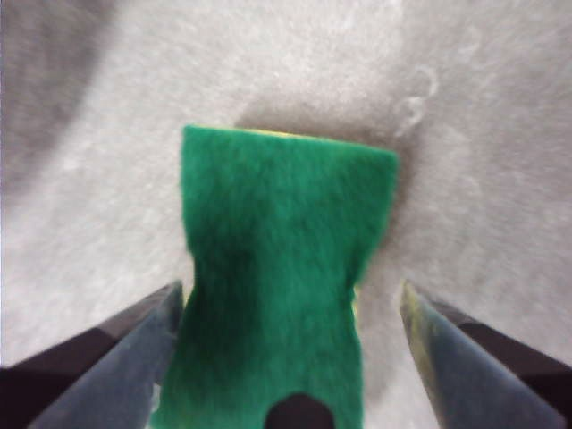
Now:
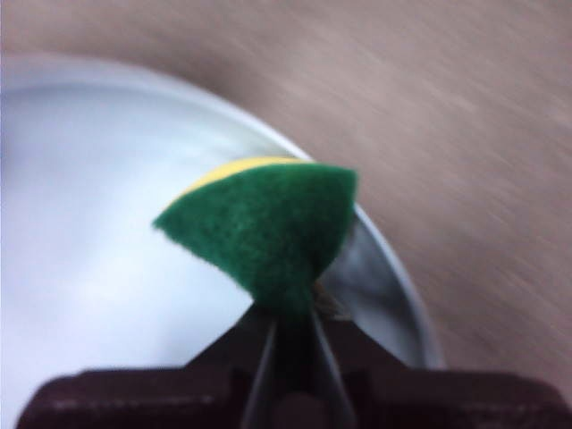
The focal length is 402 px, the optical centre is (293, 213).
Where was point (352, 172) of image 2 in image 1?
moved
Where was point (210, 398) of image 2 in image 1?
on the gripper
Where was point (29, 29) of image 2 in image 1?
out of view
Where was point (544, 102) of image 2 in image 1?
out of view
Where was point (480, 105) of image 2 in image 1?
out of view
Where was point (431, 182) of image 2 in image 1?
out of view
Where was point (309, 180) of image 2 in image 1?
moved
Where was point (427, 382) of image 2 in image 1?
on the gripper
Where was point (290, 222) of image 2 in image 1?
moved
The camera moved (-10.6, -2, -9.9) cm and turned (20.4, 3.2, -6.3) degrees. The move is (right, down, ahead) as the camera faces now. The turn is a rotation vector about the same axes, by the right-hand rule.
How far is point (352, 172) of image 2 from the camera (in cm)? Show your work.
Match in image 1: it moved, so can't triangulate
Estimated depth ≈ 12.8 cm
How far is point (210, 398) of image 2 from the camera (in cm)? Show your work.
Match in image 1: it moves with the camera, so can't triangulate
Estimated depth ≈ 5.4 cm
